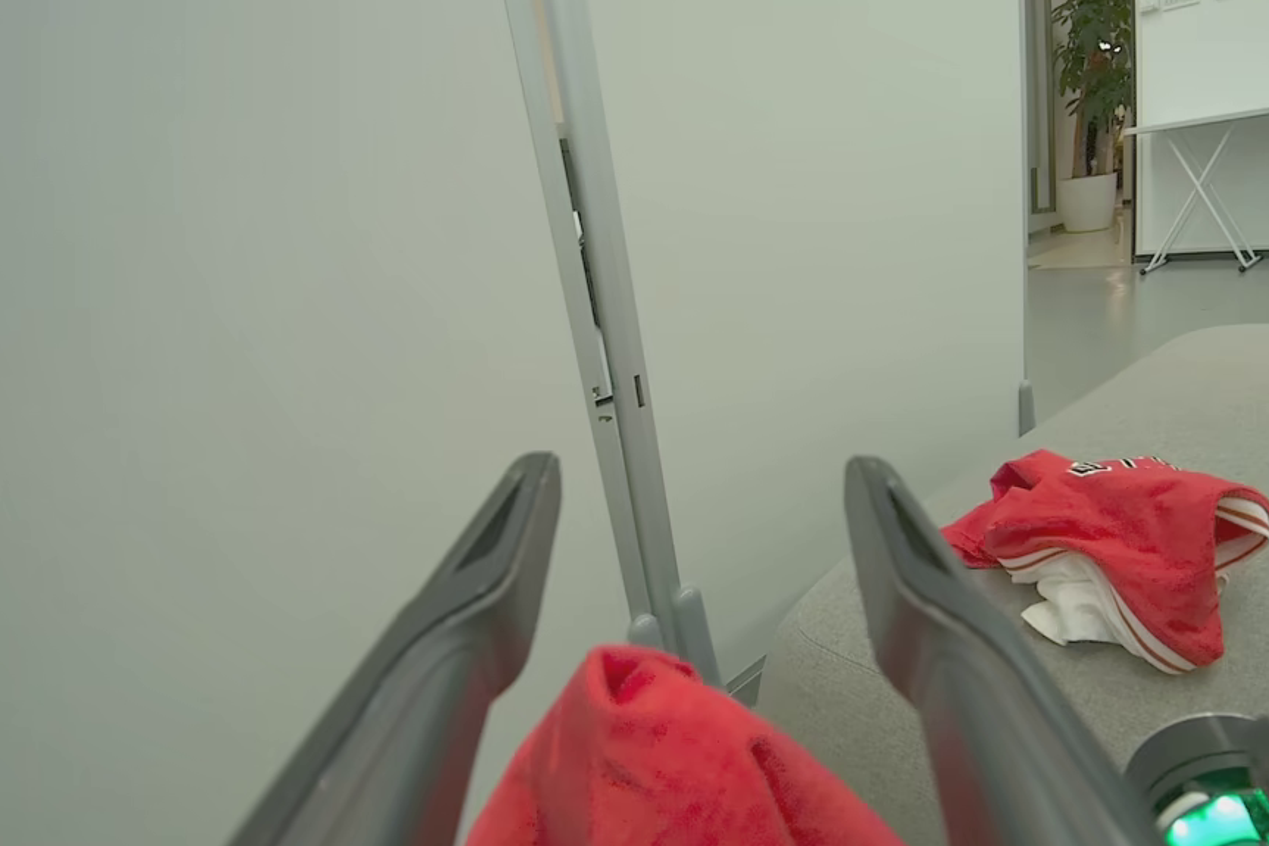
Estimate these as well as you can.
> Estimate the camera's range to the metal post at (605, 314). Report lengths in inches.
28.8 in
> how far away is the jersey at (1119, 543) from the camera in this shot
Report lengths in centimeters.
43.8 cm
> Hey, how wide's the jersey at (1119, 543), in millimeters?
125 mm
